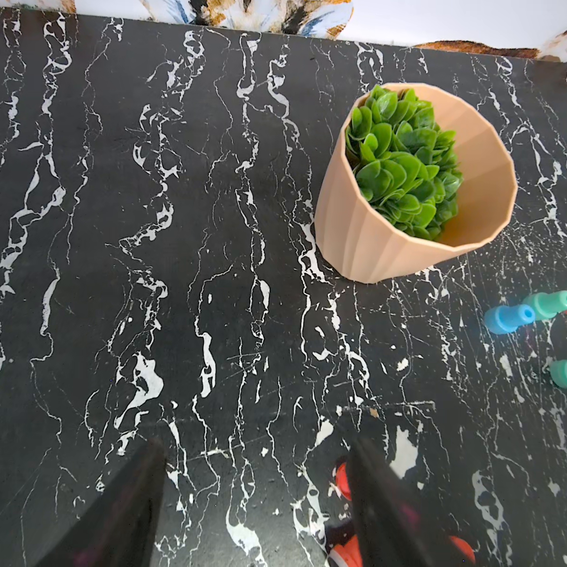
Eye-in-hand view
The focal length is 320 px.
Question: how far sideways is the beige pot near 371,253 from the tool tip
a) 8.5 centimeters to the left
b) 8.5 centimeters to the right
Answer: b

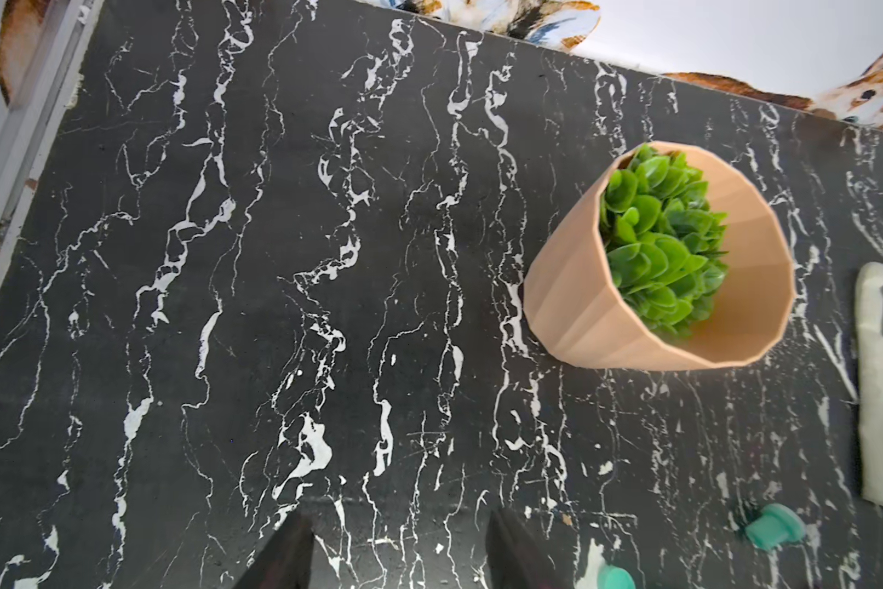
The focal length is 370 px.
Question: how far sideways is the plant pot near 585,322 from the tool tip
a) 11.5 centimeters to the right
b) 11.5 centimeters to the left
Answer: a

